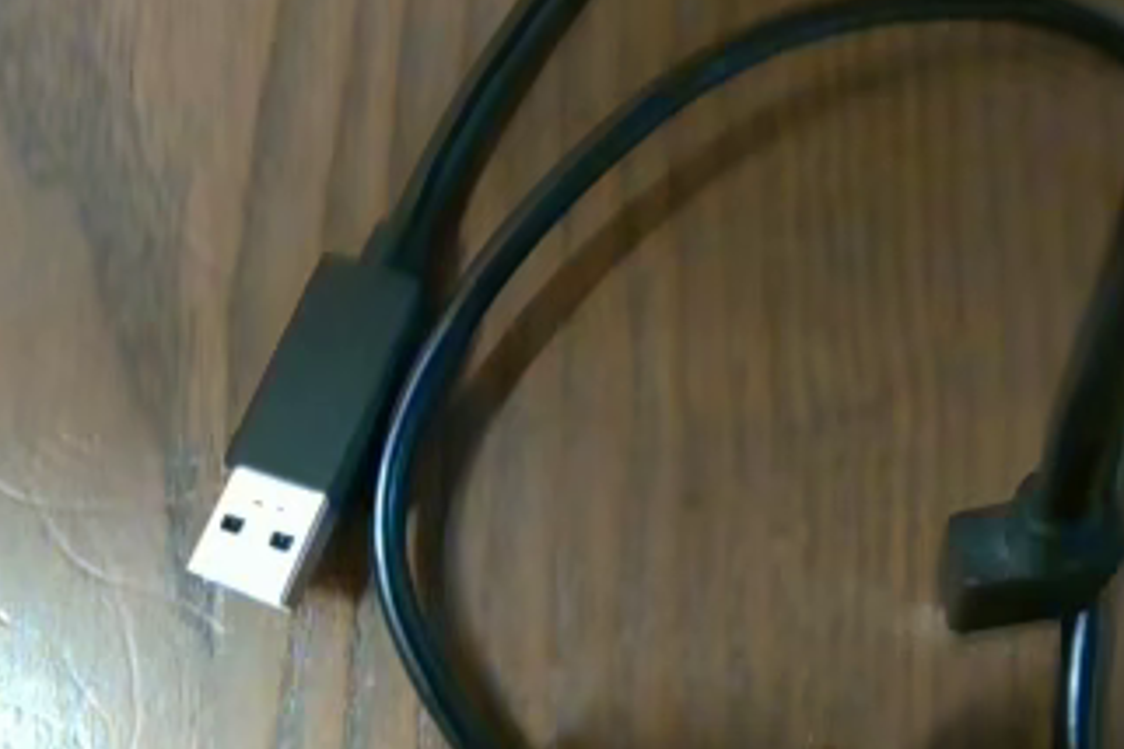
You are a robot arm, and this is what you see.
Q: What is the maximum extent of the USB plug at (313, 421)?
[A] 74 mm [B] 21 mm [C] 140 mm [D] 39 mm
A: [D] 39 mm
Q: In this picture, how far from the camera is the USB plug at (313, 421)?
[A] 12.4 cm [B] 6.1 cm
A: [A] 12.4 cm
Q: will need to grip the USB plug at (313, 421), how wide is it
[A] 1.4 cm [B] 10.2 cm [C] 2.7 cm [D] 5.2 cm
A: [A] 1.4 cm
